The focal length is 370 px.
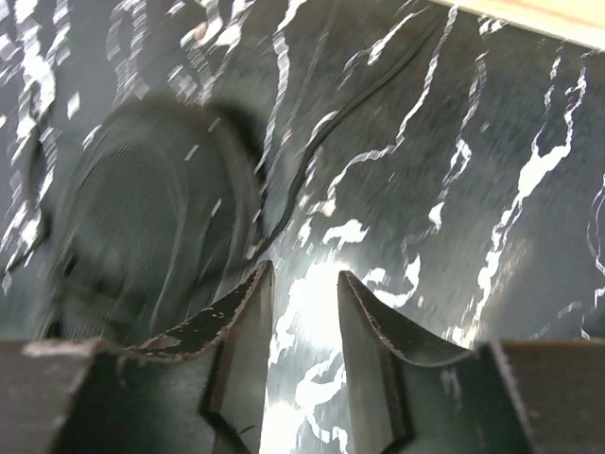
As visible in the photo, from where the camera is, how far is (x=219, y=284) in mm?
190

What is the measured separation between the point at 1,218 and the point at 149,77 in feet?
0.50

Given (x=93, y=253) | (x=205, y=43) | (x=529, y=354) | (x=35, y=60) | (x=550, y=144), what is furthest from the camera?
(x=35, y=60)

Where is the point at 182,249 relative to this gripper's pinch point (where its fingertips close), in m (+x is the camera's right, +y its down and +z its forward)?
(-0.052, -0.011, 0.013)

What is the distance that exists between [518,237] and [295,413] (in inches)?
6.87

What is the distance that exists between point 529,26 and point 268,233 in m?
0.17

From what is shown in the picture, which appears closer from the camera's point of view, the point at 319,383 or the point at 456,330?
the point at 456,330

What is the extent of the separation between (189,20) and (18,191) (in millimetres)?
164

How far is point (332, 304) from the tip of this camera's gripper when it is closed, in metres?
0.08

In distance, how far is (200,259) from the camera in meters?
0.17

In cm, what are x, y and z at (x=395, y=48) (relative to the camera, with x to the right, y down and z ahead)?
(4.5, -9.1, 18.4)

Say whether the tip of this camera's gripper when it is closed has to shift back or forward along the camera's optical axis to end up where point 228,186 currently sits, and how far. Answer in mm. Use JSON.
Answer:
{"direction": "forward", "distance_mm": 25}

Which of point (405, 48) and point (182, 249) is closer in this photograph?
point (182, 249)

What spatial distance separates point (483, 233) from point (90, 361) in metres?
0.20

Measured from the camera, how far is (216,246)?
0.18 m

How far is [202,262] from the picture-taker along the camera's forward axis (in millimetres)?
172

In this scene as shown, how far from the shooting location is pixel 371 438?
7.6cm

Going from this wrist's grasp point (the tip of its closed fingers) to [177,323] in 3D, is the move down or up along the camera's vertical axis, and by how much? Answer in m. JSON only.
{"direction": "down", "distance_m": 0.024}

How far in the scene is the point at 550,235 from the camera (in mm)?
189

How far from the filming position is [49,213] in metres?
0.24

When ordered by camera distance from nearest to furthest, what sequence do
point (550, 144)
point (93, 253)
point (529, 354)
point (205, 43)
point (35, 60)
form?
point (529, 354)
point (93, 253)
point (550, 144)
point (205, 43)
point (35, 60)

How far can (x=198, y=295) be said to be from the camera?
17.8 centimetres

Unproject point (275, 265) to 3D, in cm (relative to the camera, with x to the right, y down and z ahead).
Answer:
(-1.8, 2.1, 22.2)

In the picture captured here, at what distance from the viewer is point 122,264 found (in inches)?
6.19

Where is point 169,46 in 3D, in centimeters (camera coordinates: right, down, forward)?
(-7.6, -10.3, 20.5)

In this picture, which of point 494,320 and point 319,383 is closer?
point 494,320

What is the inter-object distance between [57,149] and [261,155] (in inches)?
5.34
